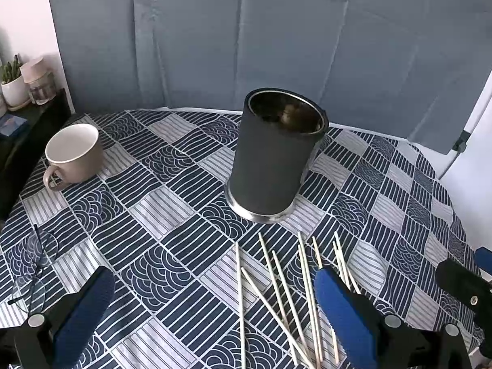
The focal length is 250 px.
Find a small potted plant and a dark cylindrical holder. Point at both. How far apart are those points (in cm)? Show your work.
Small potted plant: pixel (13, 85), depth ≈ 37.7 cm
Dark cylindrical holder: pixel (284, 146), depth ≈ 26.4 cm
Difference in the image plane ≈ 56.0 cm
Depth difference = 37.7 - 26.4 = 11.3 cm
Total distance = sqrt(difference in the image plane^2 + depth difference^2) = sqrt(56.0^2 + 11.3^2) = 57.1 cm
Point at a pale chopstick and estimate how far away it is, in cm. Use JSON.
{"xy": [291, 339], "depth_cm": 25.6}
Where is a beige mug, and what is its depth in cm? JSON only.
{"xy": [69, 160], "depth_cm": 32.8}
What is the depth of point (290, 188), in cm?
32.4
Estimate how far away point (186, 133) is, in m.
0.489
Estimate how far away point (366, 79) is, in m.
0.441
